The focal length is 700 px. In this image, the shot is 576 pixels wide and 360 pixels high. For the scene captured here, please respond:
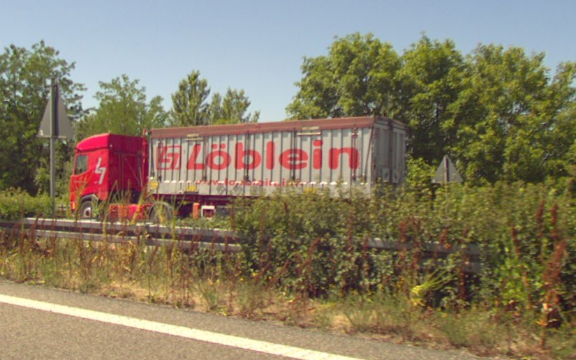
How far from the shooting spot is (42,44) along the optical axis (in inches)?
2045

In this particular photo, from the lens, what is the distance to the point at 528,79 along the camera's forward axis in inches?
1260

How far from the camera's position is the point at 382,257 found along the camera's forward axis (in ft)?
26.7

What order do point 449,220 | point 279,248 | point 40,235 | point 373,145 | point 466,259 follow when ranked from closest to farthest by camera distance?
point 466,259, point 449,220, point 279,248, point 40,235, point 373,145

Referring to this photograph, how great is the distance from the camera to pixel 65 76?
53.0 m

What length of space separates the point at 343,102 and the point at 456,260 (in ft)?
88.4

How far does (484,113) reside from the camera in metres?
32.2

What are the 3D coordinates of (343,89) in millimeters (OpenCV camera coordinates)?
(2530, -4205, 34369)

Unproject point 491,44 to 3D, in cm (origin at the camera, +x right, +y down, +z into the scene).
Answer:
(936, -622, 3497)

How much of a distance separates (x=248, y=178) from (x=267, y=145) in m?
1.30

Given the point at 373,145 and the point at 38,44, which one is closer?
the point at 373,145

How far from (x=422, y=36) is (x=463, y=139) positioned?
39.4 ft

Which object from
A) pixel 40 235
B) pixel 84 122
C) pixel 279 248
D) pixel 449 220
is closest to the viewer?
pixel 449 220

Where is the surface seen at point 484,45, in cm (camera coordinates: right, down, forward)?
(887, -608, 3428)

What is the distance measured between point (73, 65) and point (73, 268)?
150 ft

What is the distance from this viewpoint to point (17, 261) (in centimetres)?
1051

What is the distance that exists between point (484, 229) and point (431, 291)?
802mm

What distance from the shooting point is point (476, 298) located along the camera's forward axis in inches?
298

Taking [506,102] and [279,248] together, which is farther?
[506,102]

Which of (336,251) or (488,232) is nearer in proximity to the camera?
(488,232)

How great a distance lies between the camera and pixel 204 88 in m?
53.9

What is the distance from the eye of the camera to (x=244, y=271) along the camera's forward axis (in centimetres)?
888

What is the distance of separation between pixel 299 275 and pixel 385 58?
2680 cm
